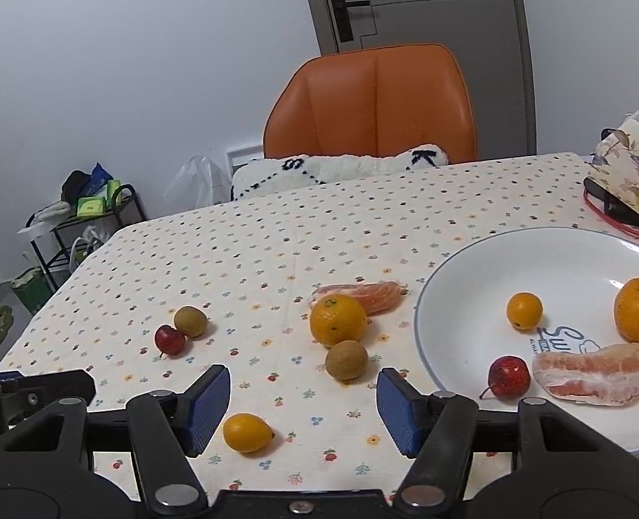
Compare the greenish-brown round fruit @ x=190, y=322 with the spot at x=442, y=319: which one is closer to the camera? Should be the spot at x=442, y=319.
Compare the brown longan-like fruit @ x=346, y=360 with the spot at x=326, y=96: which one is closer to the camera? Should be the brown longan-like fruit @ x=346, y=360.
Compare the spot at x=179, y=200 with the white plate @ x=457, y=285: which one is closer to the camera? Should be the white plate @ x=457, y=285.
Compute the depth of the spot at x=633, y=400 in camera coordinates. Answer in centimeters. 18.4cm from the camera.
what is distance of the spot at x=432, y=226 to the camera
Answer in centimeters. 41.5cm or so.
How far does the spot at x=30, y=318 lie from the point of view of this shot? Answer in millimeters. That's 1960mm.
